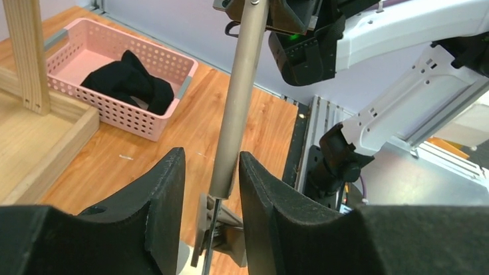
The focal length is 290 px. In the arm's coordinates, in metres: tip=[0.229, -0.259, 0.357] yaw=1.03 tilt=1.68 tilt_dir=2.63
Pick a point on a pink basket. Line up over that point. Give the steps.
Pink basket: at (118, 111)
Where the gripper would land: (210, 154)
Error right in the image ≈ -0.119 m
Error up in the image ≈ 0.294 m
Image right, in the arm's axes = (cos(yaw), sin(yaw)) = (cos(1.03), sin(1.03)) = (0.515, 0.857)
Image up, in the arm's axes = (-sin(yaw), cos(yaw)) = (-0.857, 0.515)
Move = error right × image right + error up × image up = -0.119 × (0.515, 0.857) + 0.294 × (-0.857, 0.515) = (-0.313, 0.049) m
New position = tip + move = (0.229, -0.259) + (-0.313, 0.049) = (-0.084, -0.210) m
Distance to move = √((-0.313)² + 0.049²) = 0.317 m
Already lined up (within 0.02 m)? 0.317 ≥ 0.02, so no
